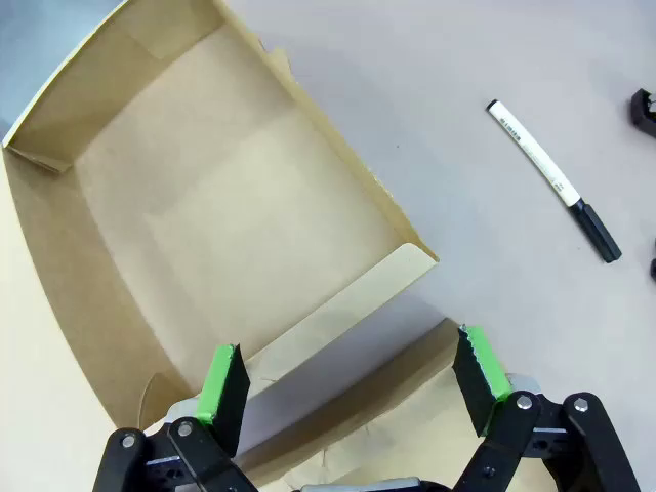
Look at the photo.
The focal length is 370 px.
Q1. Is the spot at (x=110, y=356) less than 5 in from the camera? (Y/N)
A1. N.

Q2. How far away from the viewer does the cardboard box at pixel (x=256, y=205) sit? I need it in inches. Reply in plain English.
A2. Measured from the camera, the cardboard box at pixel (x=256, y=205) is 9.8 in away.

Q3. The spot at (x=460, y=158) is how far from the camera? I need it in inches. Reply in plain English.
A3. The spot at (x=460, y=158) is at a depth of 9.2 in.

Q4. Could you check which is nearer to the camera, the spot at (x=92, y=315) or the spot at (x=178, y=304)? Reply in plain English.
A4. Comparing how far the spot at (x=92, y=315) and the spot at (x=178, y=304) are from the camera, the nearer is the spot at (x=92, y=315).

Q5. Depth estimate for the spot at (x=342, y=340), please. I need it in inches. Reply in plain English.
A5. Relative to the camera, the spot at (x=342, y=340) sits at a depth of 9.4 in.

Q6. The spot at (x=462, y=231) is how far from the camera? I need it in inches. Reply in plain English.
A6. Along the camera's viewing axis, the spot at (x=462, y=231) is 9.1 in out.

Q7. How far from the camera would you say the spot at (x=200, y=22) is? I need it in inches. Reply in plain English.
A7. The depth of the spot at (x=200, y=22) is 9.3 in.

